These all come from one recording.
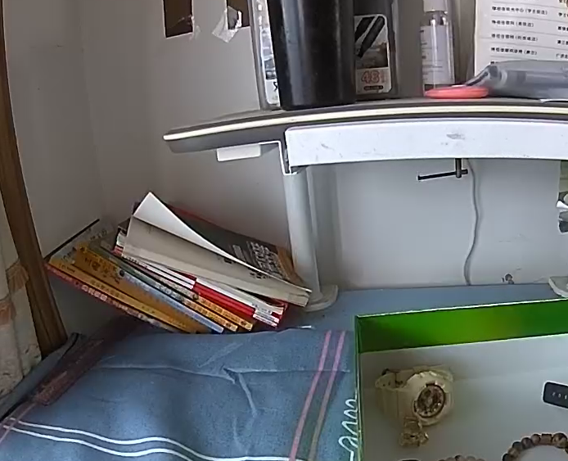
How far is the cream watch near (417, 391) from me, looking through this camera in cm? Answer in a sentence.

Judging by eye, the cream watch near (417, 391) is 35.2 cm from the camera.

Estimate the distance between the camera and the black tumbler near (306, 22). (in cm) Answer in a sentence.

The black tumbler near (306, 22) appears at a camera distance of 39.3 cm.

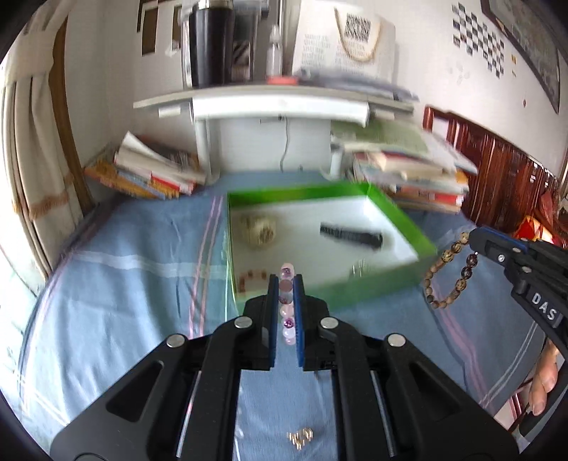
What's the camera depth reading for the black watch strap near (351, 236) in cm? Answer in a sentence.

The camera is separated from the black watch strap near (351, 236) by 35.2 cm.

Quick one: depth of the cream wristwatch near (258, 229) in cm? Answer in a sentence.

From the lens, the cream wristwatch near (258, 229) is about 33.4 cm away.

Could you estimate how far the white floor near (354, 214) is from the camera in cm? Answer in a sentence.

Relative to the camera, the white floor near (354, 214) sits at a depth of 43.3 cm.

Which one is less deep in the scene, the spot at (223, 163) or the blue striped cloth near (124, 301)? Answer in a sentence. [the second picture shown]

In the depth comparison of the spot at (223, 163) and the blue striped cloth near (124, 301), the closer one is the blue striped cloth near (124, 301).

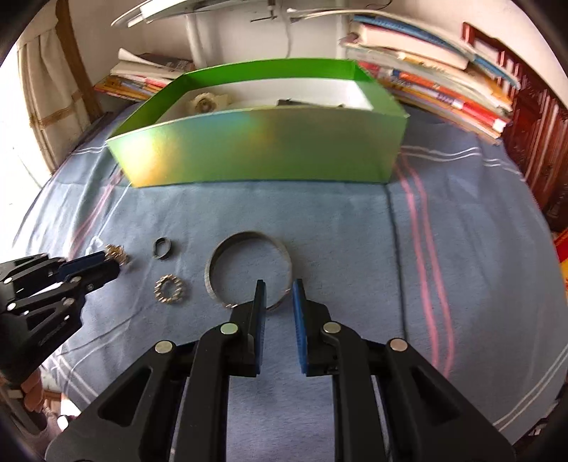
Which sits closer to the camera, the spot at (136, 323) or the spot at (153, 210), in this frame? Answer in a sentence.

When the spot at (136, 323) and the spot at (153, 210) are compared by distance to the camera, the closer is the spot at (136, 323).

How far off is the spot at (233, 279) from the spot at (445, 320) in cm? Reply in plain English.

Straight-line distance, the spot at (445, 320) to the spot at (233, 279): 15.6 cm.

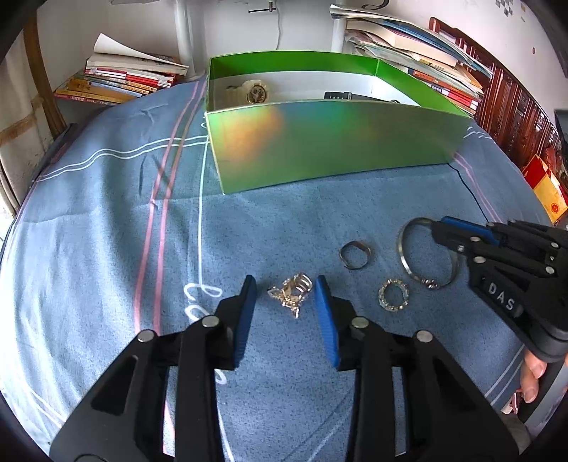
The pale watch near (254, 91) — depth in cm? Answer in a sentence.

From the lens, the pale watch near (254, 91) is about 23.3 cm away.

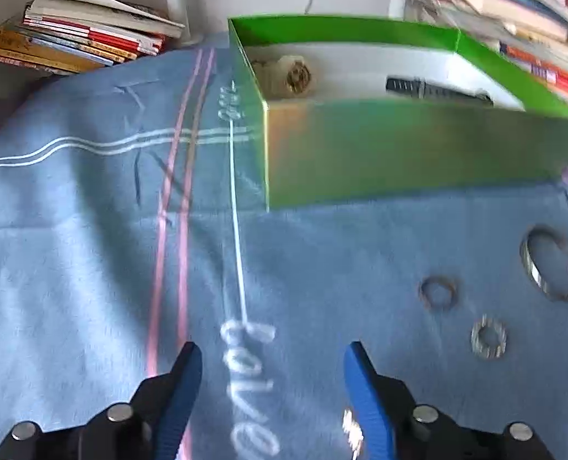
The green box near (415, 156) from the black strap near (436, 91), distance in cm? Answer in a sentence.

As the crow flies, the green box near (415, 156) to the black strap near (436, 91) is 15.3 cm.

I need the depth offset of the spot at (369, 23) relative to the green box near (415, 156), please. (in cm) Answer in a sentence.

The depth of the spot at (369, 23) exceeds that of the green box near (415, 156) by 11.2 cm.

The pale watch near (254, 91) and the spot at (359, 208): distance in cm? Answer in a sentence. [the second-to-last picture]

The distance separating the pale watch near (254, 91) and the spot at (359, 208) is roughly 19.1 cm.

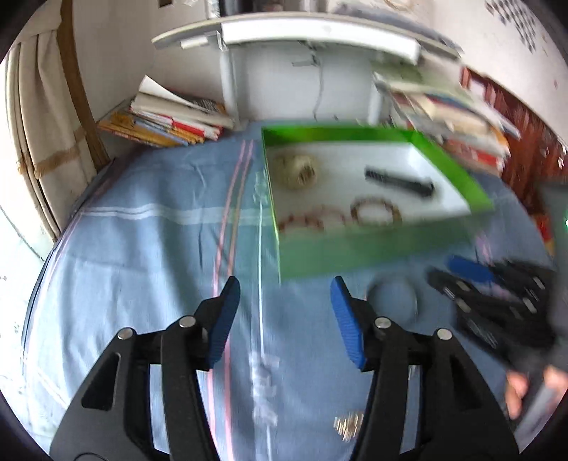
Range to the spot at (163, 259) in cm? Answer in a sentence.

Relative to the camera, the spot at (163, 259) sits at a depth of 22.4 cm.

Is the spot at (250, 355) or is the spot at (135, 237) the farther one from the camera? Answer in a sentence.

Between the spot at (250, 355) and the spot at (135, 237), the greater distance from the camera belongs to the spot at (135, 237).

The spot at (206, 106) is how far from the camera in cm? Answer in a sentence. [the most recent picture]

The camera is separated from the spot at (206, 106) by 42.1 cm.

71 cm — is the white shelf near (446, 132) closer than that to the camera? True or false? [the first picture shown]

true

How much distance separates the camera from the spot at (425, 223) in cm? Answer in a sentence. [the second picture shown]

The picture puts the spot at (425, 223) at a depth of 41.1 cm.

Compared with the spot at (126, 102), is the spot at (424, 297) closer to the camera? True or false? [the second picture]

true

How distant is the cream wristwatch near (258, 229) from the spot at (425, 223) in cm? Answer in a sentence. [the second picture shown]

From the spot at (425, 223) to the cream wristwatch near (258, 229) it is 36.1 cm.

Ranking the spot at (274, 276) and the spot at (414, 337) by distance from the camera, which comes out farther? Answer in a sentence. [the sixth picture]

Comparing how far the spot at (274, 276) and the spot at (414, 337) are from the camera, the farther is the spot at (274, 276).

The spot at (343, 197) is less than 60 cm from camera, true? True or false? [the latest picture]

true

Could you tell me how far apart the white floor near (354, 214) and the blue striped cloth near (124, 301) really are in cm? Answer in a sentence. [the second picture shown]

distance from the white floor near (354, 214) to the blue striped cloth near (124, 301) is roughly 44.7 cm

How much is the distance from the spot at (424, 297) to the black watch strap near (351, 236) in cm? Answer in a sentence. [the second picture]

The vector from the spot at (424, 297) to the black watch strap near (351, 236) has a length of 16.0 cm.

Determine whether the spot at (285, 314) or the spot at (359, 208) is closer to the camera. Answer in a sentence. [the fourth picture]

Of the spot at (285, 314) and the spot at (359, 208), nearest the camera position is the spot at (285, 314).

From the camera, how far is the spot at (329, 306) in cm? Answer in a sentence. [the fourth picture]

The spot at (329, 306) sits 9.0 cm from the camera.

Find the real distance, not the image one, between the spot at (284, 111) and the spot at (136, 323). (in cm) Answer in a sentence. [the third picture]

The 3D distance between the spot at (284, 111) and the spot at (136, 323) comes to 19.1 cm.

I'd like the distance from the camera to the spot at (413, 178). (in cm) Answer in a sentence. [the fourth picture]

The depth of the spot at (413, 178) is 19.3 cm.

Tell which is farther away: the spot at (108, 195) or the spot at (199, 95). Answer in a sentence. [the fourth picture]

Comparing the spot at (199, 95) and the spot at (108, 195), the more distant object is the spot at (199, 95).

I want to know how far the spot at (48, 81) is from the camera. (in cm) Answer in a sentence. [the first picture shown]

Relative to the camera, the spot at (48, 81) sits at a depth of 60.9 cm.

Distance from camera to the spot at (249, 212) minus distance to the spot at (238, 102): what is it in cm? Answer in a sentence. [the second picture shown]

Taking the spot at (238, 102) as the reference, the spot at (249, 212) is farther away by 12.9 cm.

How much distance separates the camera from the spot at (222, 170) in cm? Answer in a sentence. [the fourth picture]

The camera is separated from the spot at (222, 170) by 14.9 cm.

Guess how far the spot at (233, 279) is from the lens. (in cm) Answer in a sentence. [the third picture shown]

The spot at (233, 279) lies at roughly 14.7 cm from the camera.

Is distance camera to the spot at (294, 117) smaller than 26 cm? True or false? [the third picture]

true

